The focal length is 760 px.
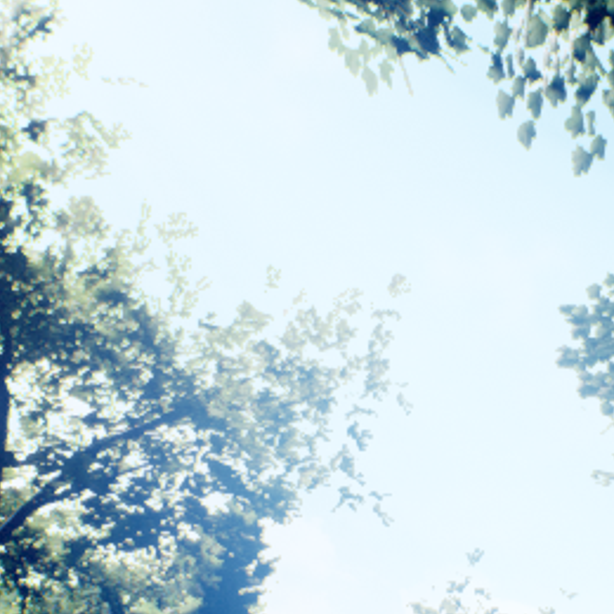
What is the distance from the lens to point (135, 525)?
20292 millimetres

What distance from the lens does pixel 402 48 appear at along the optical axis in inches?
435

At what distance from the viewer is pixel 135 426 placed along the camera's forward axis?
84.7ft

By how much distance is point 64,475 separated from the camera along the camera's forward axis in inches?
854

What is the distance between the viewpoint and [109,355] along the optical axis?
966 inches

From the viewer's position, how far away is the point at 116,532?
1940 cm

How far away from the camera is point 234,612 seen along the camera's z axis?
30.6m

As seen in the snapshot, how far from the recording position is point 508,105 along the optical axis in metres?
10.9
